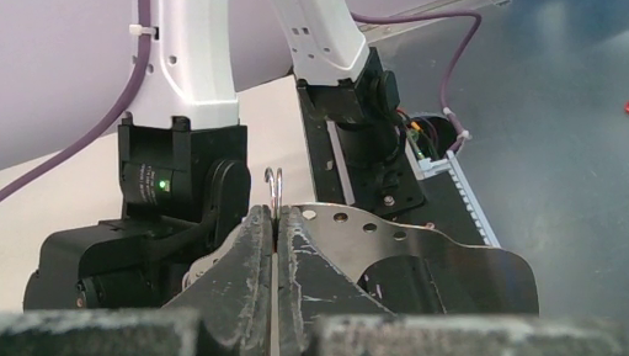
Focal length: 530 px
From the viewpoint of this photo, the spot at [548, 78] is 65.0 cm away.
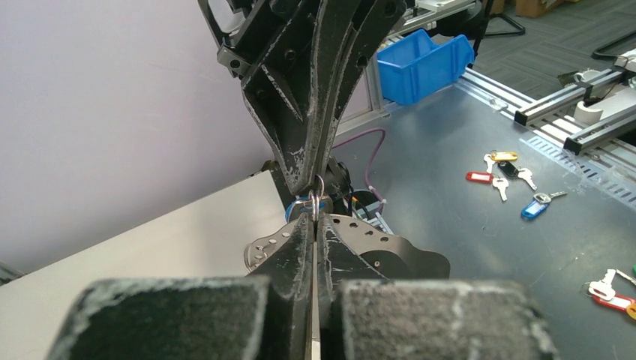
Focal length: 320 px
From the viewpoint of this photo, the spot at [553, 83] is 195.6 cm away.
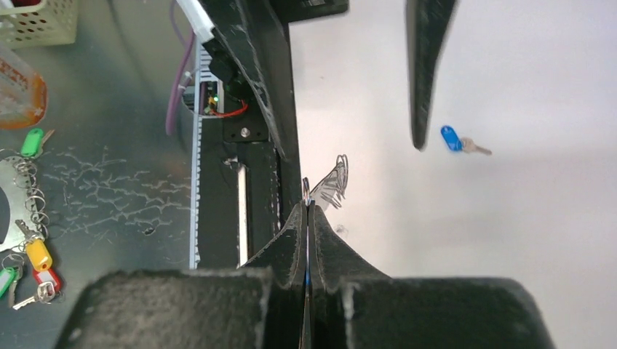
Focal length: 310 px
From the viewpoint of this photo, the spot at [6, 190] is 44.9 cm away.
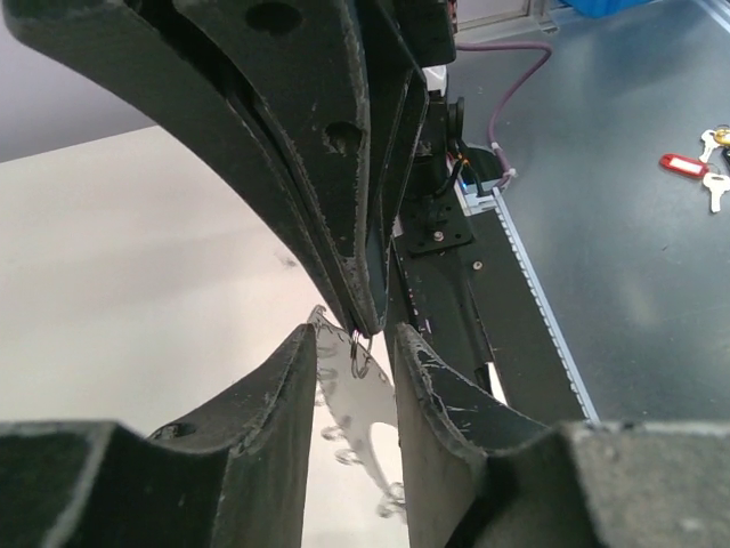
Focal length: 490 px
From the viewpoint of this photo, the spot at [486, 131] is 62.4 cm away.
